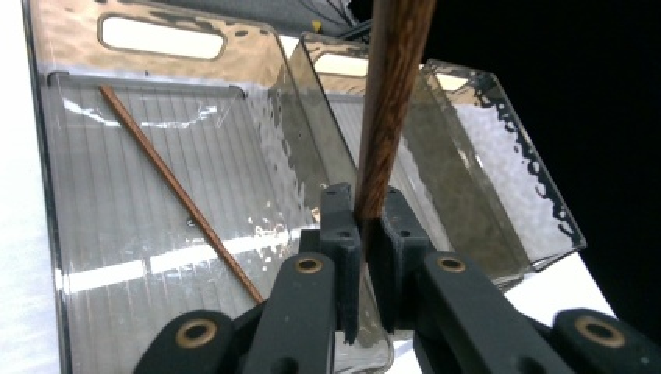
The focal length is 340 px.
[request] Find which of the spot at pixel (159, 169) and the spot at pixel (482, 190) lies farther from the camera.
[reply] spot at pixel (482, 190)
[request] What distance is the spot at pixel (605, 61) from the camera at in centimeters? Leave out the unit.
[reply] 86.9
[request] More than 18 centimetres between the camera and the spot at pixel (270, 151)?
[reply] Yep
